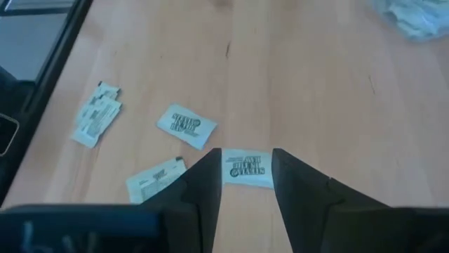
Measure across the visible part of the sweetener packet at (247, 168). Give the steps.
True size: about 3.4 cm
Edges: (246, 184), (249, 150)
Size in the image = sqrt((249 - 246)^2 + (184 - 150)^2) = 34 px
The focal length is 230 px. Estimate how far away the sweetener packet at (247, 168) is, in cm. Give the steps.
Depth = focal length * true size / size in the image = 230 * 3.4 / 34 = 23.0 cm
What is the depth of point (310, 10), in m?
0.312
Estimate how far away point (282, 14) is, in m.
0.314
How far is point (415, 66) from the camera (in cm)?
25.7
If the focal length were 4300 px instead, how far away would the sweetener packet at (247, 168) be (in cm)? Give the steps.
Depth = focal length * true size / size in the image = 4300 * 3.4 / 34 = 430.0 cm
